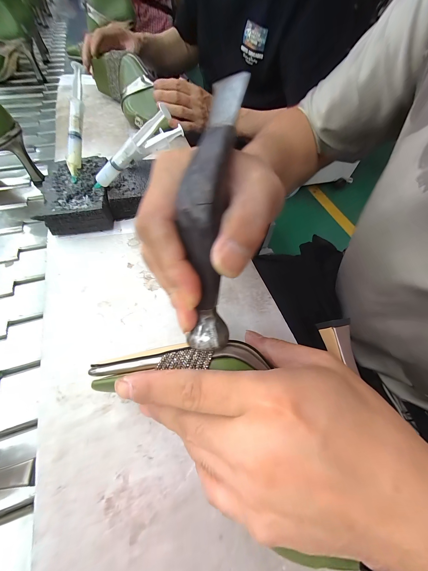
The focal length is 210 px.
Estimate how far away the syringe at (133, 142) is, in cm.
24.9
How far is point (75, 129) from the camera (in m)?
0.276
